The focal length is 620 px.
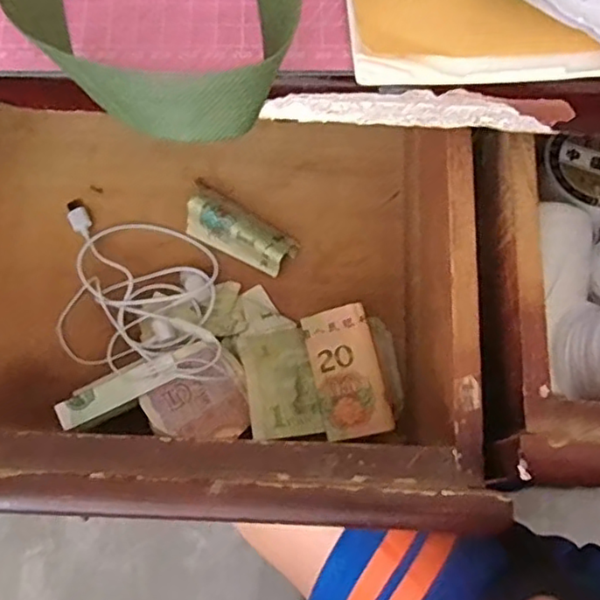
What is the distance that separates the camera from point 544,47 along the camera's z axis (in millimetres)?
231

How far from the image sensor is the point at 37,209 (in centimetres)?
38.6

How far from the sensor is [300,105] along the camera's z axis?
0.250 metres

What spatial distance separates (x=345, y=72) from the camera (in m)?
0.230

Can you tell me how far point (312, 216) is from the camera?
387 mm

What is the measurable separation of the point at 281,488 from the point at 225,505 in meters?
0.022

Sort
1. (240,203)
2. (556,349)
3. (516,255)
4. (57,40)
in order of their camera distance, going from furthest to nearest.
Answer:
(240,203) > (556,349) > (516,255) > (57,40)

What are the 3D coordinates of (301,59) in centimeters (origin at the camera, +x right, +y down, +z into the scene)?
(0.0, -8.9, 23.2)

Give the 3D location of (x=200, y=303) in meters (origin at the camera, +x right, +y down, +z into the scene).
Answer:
(-0.058, 0.002, 0.366)

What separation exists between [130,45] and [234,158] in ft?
0.540

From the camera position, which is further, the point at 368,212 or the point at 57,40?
the point at 368,212

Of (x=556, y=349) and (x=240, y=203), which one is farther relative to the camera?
(x=240, y=203)

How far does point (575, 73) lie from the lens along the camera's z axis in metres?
0.229

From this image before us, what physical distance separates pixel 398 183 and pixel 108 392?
214 mm

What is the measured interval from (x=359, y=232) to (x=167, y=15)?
184mm

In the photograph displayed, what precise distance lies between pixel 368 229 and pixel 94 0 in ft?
0.668

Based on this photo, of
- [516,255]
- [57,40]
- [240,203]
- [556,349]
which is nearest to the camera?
[57,40]

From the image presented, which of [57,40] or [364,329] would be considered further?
[364,329]

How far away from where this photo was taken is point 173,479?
232mm

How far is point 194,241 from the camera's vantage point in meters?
0.381

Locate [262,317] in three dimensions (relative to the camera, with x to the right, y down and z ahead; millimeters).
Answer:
(-22, 11, 365)

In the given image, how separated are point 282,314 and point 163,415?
9.1 centimetres

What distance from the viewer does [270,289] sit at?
0.376 metres
